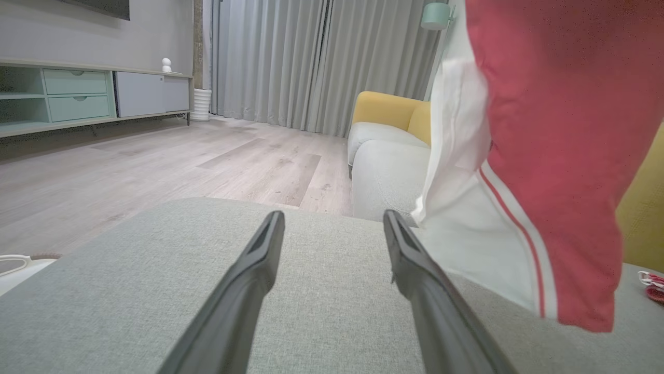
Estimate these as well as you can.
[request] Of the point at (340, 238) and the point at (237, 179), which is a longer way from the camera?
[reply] The point at (237, 179).
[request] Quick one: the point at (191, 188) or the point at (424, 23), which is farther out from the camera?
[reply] The point at (424, 23).
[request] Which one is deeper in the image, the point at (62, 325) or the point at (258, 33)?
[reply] The point at (258, 33).
